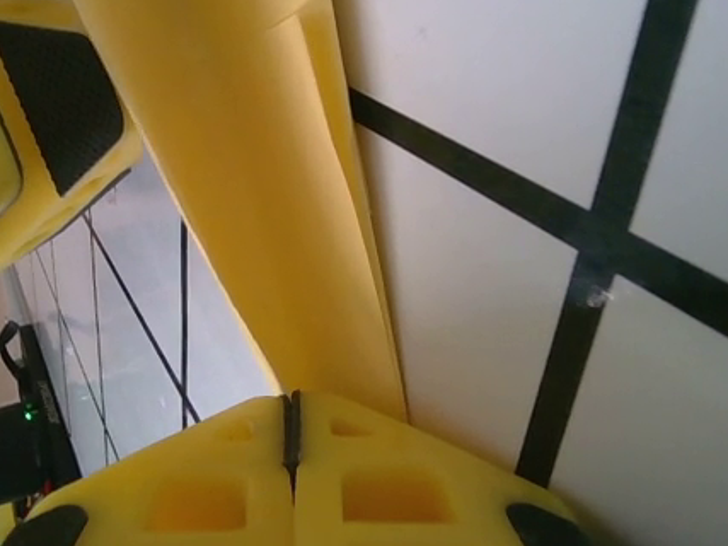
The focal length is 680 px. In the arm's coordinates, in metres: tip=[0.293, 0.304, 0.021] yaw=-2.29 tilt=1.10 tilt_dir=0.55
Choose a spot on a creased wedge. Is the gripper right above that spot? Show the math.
Creased wedge: at (229, 75)
Spot straight below the gripper: (360, 412)
Offset right in the picture ≈ -0.007 m
Offset up in the picture ≈ 0.049 m
Picture right, in the arm's axes = (cos(yaw), sin(yaw)) = (cos(-2.29), sin(-2.29)) = (-0.659, -0.752)
Picture up, in the arm's axes = (-sin(yaw), cos(yaw)) = (0.752, -0.659)
Move = offset right * picture right + offset up * picture up = -0.007 * (-0.659, -0.752) + 0.049 * (0.752, -0.659) = (0.041, -0.027) m
Goal = tip + move = (0.293, 0.304) + (0.041, -0.027) = (0.334, 0.277) m
Distance to move = sqrt(0.041^2 + (-0.027)^2) = 0.049 m
Lined up (within 0.02 m)? 0.049 >= 0.02, so no
